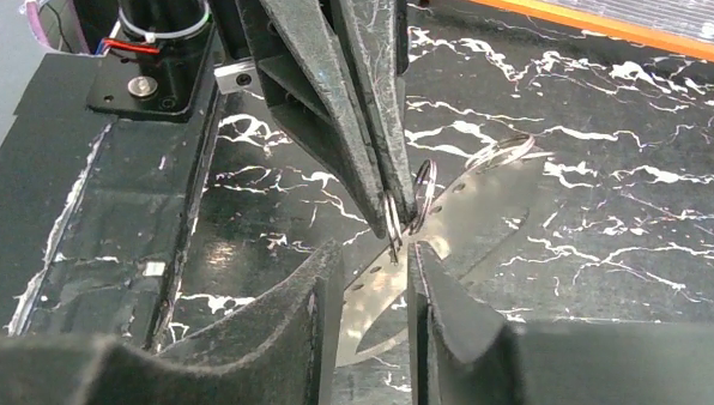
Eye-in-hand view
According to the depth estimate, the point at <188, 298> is 304 mm from the camera.
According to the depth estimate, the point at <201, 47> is 407 mm from the camera.
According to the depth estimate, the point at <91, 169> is 347 mm from the camera.
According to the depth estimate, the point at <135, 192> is 343 mm from the camera.
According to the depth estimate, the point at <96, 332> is 291 mm from the camera.
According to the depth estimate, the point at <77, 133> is 361 mm from the camera.
